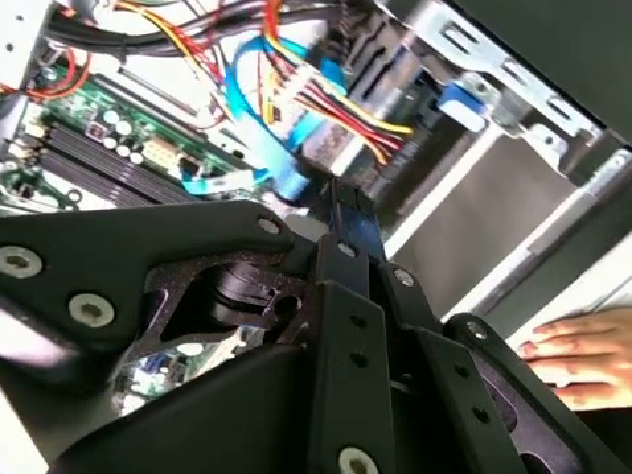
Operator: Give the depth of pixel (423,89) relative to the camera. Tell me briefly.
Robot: 19.7cm or so.
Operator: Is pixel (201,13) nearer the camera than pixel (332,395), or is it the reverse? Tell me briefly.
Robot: Pixel (332,395) is in front.
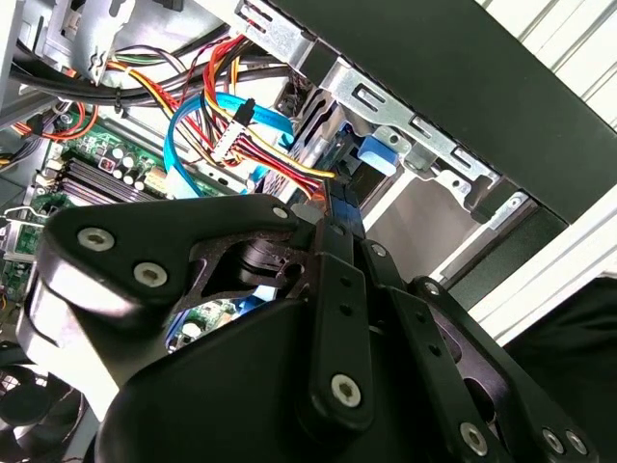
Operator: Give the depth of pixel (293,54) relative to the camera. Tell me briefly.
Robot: 12.9cm or so.
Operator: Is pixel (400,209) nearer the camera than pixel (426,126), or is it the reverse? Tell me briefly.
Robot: Pixel (426,126) is in front.
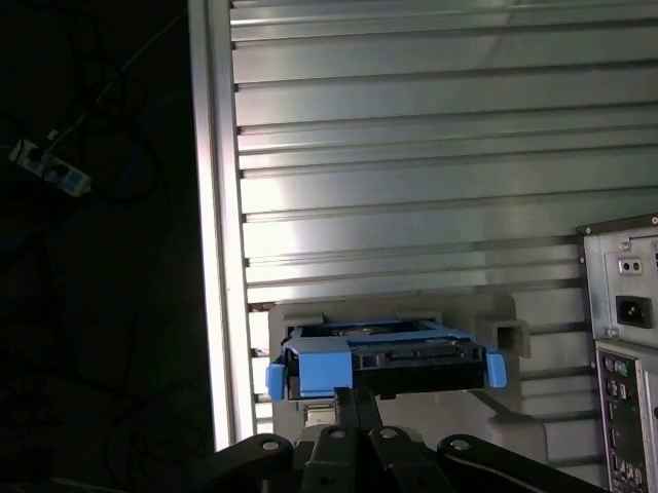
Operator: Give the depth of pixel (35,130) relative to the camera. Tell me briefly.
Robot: 116.7cm or so.
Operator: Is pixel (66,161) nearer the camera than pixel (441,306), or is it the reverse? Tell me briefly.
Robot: Pixel (441,306) is in front.
